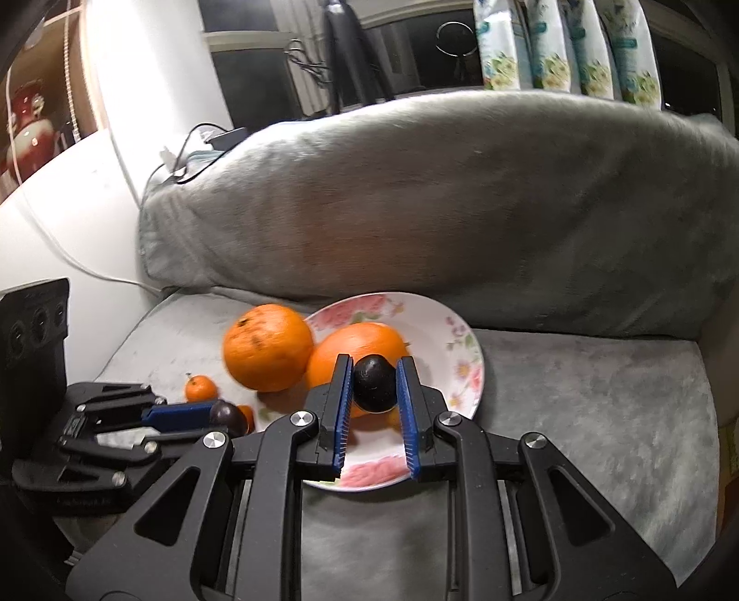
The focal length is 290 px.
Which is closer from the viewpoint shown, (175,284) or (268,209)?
(268,209)

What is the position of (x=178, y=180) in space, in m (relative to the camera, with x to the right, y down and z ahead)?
(-0.259, -0.151, 0.296)

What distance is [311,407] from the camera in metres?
0.089

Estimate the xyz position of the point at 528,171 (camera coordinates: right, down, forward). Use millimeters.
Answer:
(100, -77, 150)

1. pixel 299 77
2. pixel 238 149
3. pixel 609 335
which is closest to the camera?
pixel 609 335

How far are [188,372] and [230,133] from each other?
0.353 metres

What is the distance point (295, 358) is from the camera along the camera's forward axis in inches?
7.35

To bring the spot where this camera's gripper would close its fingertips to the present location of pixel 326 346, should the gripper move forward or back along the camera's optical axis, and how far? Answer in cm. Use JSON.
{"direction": "forward", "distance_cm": 6.2}

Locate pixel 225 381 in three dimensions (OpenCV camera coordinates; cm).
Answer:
(-15.8, 9.7, 26.9)

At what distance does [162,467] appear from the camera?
0.289 ft

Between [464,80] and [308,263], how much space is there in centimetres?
138.9

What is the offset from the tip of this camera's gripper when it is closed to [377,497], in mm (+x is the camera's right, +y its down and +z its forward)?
(3, 99, 23)

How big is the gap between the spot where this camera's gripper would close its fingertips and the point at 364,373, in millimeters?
7

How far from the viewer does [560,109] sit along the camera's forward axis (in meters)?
0.118

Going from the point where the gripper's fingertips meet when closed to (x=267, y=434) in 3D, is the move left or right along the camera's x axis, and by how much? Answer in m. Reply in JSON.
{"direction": "left", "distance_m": 0.031}

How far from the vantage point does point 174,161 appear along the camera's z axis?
0.316 m

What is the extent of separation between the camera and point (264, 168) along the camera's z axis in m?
0.223

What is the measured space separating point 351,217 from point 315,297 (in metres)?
0.127

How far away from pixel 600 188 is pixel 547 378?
0.476 ft

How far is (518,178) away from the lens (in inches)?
6.12

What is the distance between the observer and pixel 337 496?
0.158 meters

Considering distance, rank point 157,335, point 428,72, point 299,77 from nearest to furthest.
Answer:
1. point 157,335
2. point 299,77
3. point 428,72

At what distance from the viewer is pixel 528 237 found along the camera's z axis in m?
0.179

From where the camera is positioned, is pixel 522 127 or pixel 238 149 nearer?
pixel 522 127

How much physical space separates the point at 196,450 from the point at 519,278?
8.90 inches

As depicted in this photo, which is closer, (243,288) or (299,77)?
(243,288)

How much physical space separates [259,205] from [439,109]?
0.586ft
